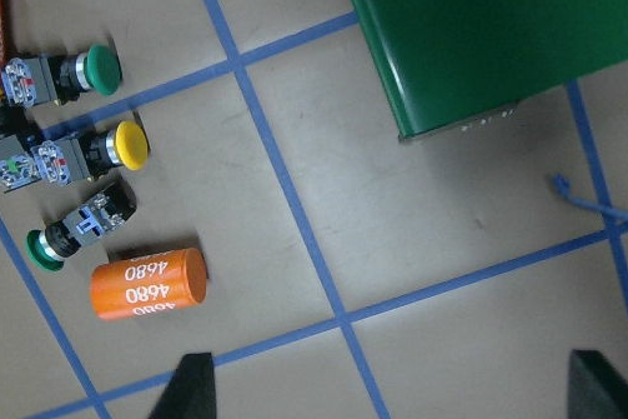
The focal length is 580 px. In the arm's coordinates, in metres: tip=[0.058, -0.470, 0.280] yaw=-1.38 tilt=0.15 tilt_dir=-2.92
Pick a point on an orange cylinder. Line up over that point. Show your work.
Orange cylinder: at (164, 280)
Spot straight below the gripper: (363, 127)
Offset right in the image ≈ -0.152 m
Offset up in the image ≈ -0.108 m
Image right, in the arm's axes = (cos(yaw), sin(yaw)) = (cos(-1.38), sin(-1.38)) = (0.190, -0.982)
Image up, in the arm's axes = (-sin(yaw), cos(yaw)) = (0.982, 0.190)
Move = offset right × image right + offset up × image up = -0.152 × (0.190, -0.982) + (-0.108) × (0.982, 0.190) = (-0.135, 0.129) m
New position = tip + move = (0.058, -0.470) + (-0.135, 0.129) = (-0.077, -0.341) m
Length of the move = √((-0.135)² + 0.129²) = 0.187 m
Lined up already (within 0.02 m)? 0.187 ≥ 0.02, so no
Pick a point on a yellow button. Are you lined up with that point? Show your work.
Yellow button: at (130, 143)
Spot straight below the gripper: (363, 127)
Offset right in the image ≈ -0.173 m
Offset up in the image ≈ -0.005 m
Image right, in the arm's axes = (cos(yaw), sin(yaw)) = (cos(-1.38), sin(-1.38)) = (0.190, -0.982)
Image up, in the arm's axes = (-sin(yaw), cos(yaw)) = (0.982, 0.190)
Move = offset right × image right + offset up × image up = -0.173 × (0.190, -0.982) + (-0.005) × (0.982, 0.190) = (-0.038, 0.169) m
New position = tip + move = (0.058, -0.470) + (-0.038, 0.169) = (0.020, -0.301) m
Length of the move = √((-0.038)² + 0.169²) = 0.173 m
Lined up (within 0.02 m)? 0.173 ≥ 0.02, so no
